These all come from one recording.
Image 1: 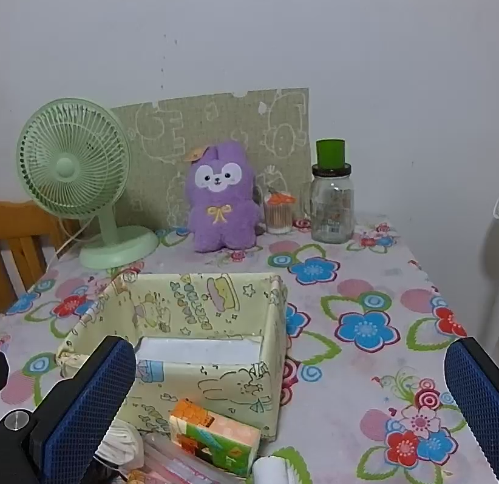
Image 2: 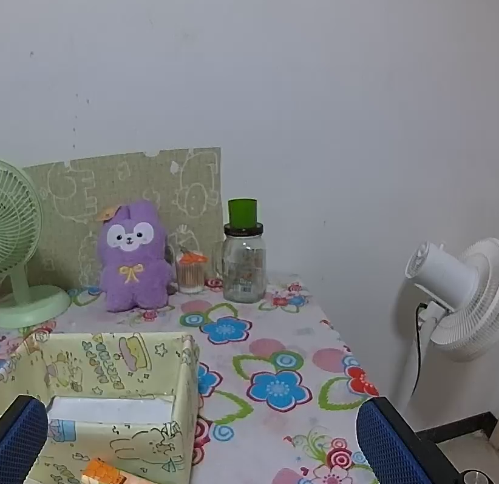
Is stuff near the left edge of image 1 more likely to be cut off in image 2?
Yes.
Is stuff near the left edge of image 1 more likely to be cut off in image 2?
Yes.
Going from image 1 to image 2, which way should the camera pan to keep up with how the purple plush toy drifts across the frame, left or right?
Left.
